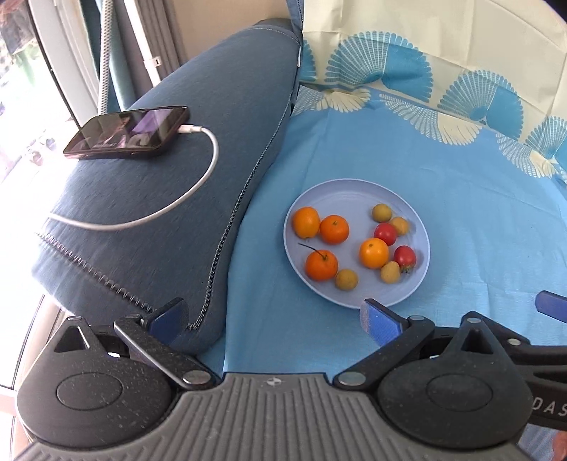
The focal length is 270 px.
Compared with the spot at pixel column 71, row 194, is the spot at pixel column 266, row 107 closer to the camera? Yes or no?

No.

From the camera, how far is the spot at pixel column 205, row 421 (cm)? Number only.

4.4

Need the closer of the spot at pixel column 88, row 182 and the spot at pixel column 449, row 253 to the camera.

spot at pixel column 88, row 182

